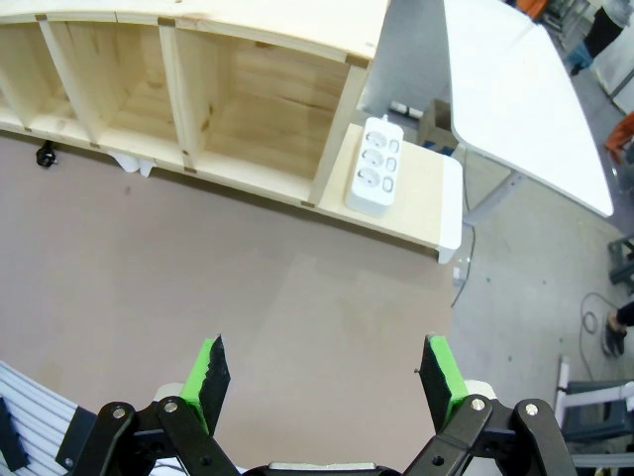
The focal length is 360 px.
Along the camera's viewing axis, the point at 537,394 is 147 cm out.
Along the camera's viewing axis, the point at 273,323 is 52 cm out.
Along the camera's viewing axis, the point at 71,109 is 52 cm out.
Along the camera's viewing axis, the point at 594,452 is 128 cm out.
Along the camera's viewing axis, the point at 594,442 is 130 cm out.
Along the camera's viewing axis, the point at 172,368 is 46 cm out.
